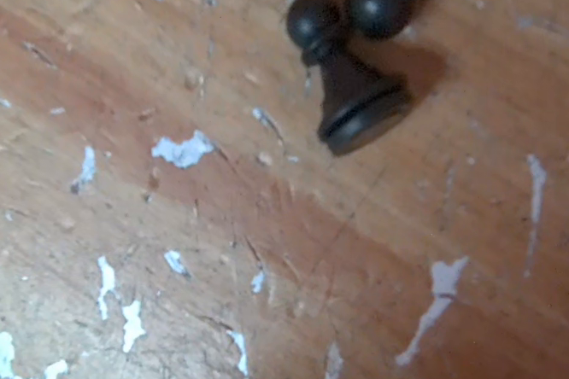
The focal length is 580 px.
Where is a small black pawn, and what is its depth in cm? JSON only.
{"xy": [366, 98], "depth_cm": 8.6}
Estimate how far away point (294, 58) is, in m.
0.100
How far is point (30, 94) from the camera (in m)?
0.113
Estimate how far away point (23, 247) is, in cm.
12.0
